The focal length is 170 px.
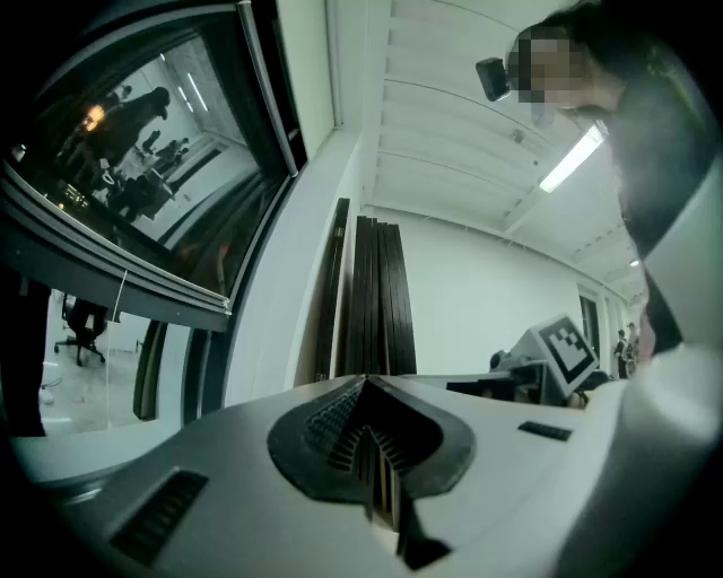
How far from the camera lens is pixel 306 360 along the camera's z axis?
646 mm

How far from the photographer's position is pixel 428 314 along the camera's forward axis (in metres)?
1.593

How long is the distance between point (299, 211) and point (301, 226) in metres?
0.096

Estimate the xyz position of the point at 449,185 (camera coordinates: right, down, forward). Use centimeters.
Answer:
(99.2, -120.2, 164.5)

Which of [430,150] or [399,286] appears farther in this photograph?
[430,150]

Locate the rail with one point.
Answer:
(125, 289)

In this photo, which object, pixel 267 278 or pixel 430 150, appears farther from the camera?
pixel 430 150

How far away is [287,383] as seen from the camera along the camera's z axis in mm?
563

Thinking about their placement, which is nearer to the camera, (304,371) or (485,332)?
(304,371)

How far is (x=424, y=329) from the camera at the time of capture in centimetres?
153.9

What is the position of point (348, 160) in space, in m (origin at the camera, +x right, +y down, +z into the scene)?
(-0.085, -0.802, 0.900)

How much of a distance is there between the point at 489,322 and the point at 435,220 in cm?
139.2

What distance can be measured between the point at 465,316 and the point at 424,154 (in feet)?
5.642

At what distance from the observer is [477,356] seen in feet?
4.872

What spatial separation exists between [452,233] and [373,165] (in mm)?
1250

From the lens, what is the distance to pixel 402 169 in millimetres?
1598

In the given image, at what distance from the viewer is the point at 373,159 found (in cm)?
145.7

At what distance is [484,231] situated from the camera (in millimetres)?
2028
